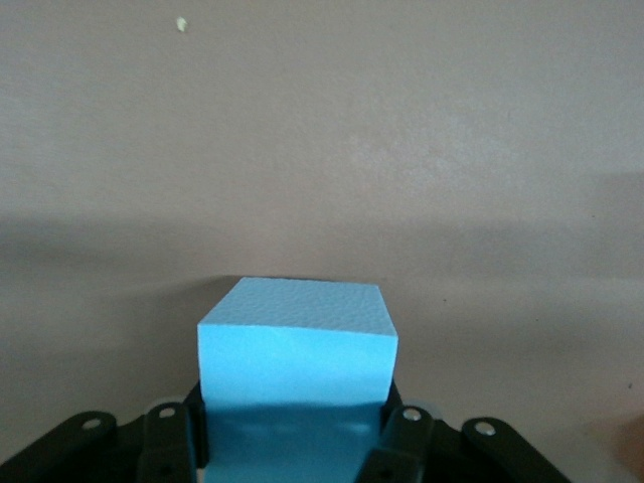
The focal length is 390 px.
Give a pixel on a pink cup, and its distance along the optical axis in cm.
not in frame
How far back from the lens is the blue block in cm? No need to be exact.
12 cm
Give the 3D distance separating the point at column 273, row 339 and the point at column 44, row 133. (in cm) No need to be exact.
14 cm
